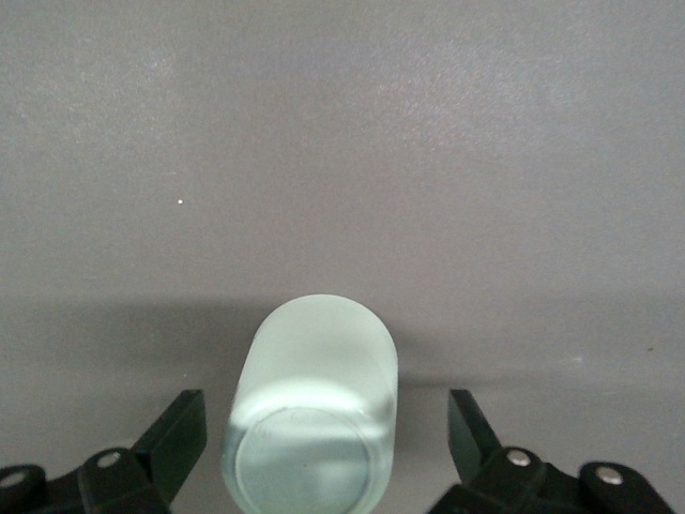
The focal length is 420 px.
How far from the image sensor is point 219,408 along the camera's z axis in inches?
8.39

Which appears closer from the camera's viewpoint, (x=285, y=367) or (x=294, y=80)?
(x=285, y=367)

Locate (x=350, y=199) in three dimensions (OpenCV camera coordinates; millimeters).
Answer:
(3, -28, 200)

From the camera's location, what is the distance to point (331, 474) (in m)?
0.122

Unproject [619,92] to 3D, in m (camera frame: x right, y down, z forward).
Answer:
(0.129, -0.078, 0.193)

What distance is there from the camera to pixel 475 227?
0.201 metres

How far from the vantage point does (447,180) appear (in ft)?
0.652

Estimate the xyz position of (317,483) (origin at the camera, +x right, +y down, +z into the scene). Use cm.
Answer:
(-0.8, 6.7, 12.3)

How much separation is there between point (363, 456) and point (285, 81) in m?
0.162

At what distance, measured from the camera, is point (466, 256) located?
0.203m

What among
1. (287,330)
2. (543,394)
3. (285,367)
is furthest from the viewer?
(543,394)

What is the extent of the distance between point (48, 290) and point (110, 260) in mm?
36

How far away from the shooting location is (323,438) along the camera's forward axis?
0.119 meters

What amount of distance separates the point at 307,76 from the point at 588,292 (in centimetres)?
17.3

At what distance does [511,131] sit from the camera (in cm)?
19.6

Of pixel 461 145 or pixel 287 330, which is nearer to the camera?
pixel 287 330

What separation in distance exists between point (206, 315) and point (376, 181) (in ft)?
0.352

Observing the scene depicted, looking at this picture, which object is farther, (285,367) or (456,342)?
(456,342)

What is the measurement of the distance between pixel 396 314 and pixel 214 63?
14.8 centimetres

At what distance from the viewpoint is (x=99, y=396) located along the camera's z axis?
0.698 feet

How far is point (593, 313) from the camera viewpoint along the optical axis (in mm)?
206

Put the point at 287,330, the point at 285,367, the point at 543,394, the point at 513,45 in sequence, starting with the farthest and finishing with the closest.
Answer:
the point at 543,394 → the point at 513,45 → the point at 287,330 → the point at 285,367

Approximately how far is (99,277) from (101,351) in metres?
0.038
